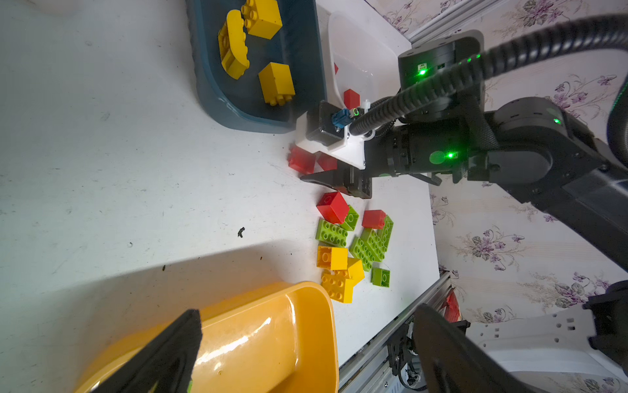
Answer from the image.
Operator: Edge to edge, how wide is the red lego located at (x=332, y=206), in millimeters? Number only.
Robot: 43
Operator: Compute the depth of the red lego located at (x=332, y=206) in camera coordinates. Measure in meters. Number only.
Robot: 0.344
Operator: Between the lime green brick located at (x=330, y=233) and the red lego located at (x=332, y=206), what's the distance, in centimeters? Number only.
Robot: 4.8
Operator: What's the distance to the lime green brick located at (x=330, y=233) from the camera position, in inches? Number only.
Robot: 14.4
